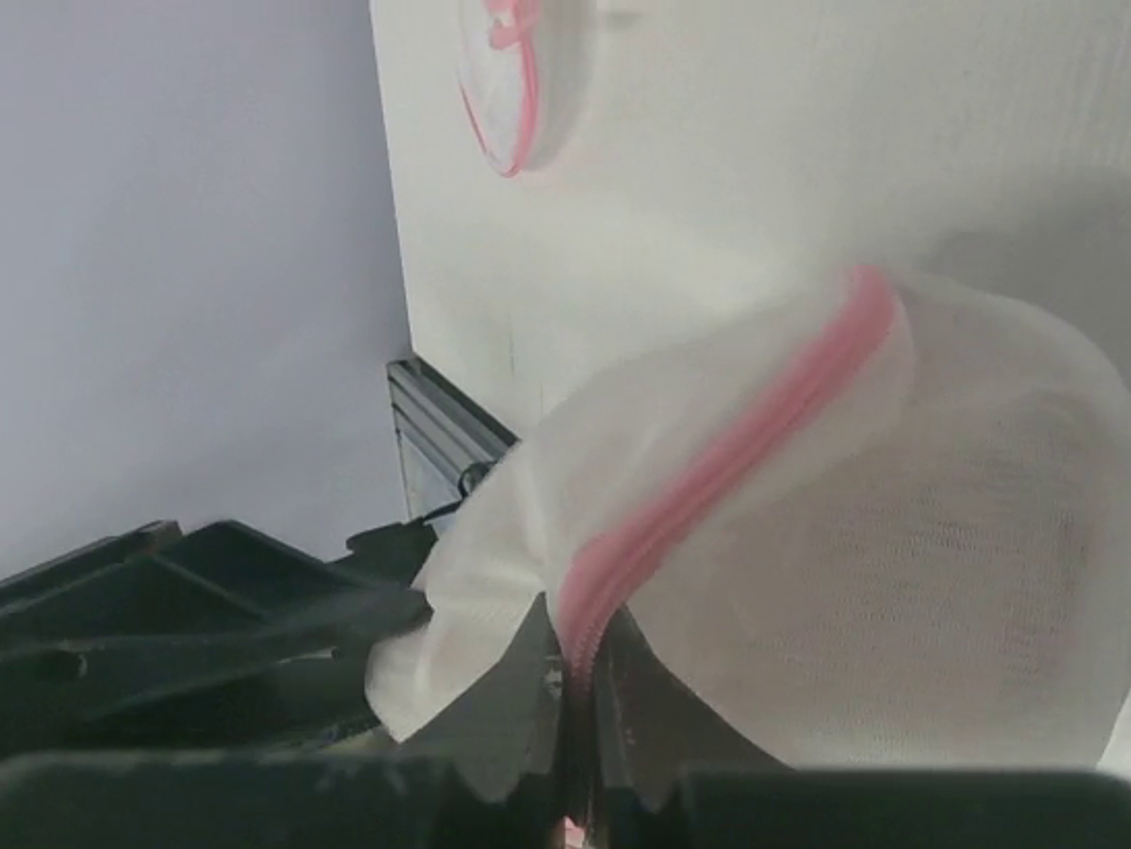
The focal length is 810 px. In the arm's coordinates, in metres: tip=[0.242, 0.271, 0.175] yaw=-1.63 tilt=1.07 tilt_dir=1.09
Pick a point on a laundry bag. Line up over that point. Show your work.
Laundry bag: at (862, 508)
Going straight down, the gripper lands at: (750, 543)
Offset right in the image ~ 0.004 m
Offset up in the image ~ 0.002 m
Image right, in the arm's axes = (cos(yaw), sin(yaw)) = (cos(-1.63), sin(-1.63)) = (-0.059, -0.998)
Image up, in the arm's axes = (-sin(yaw), cos(yaw)) = (0.998, -0.059)
Move = offset right * image right + offset up * image up = 0.004 * (-0.059, -0.998) + 0.002 * (0.998, -0.059) = (0.002, -0.004) m
New position = tip + move = (0.242, 0.271) + (0.002, -0.004) = (0.244, 0.267) m
Distance to move = sqrt(0.002**2 + (-0.004)**2) = 0.004 m
Lined up already (within 0.02 m)? 0.004 < 0.02, so yes
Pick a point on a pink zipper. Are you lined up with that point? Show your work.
Pink zipper: at (626, 553)
Going straight down, the gripper lands at: (750, 543)
Offset right in the image ~ 0.023 m, ignoring height (the point only appears left of the landing spot because of the viewpoint)
Offset up in the image ~ 0.026 m
Image right, in the arm's axes = (cos(yaw), sin(yaw)) = (cos(-1.63), sin(-1.63)) = (-0.059, -0.998)
Image up, in the arm's axes = (-sin(yaw), cos(yaw)) = (0.998, -0.059)
Move = offset right * image right + offset up * image up = 0.023 * (-0.059, -0.998) + 0.026 * (0.998, -0.059) = (0.025, -0.024) m
New position = tip + move = (0.242, 0.271) + (0.025, -0.024) = (0.267, 0.247) m
Distance to move = sqrt(0.025**2 + (-0.024)**2) = 0.035 m
Lined up (within 0.02 m)? 0.035 >= 0.02, so no
